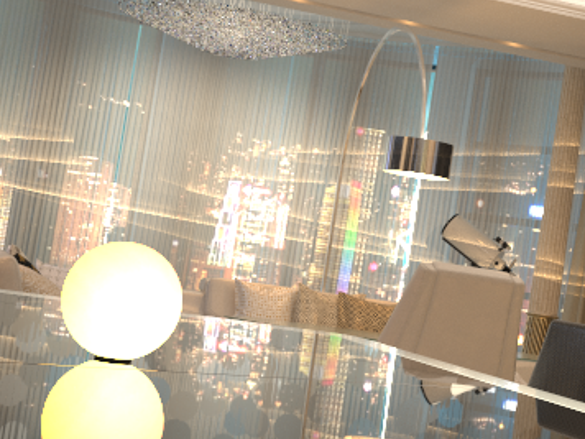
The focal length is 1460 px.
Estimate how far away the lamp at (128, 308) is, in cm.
154.5
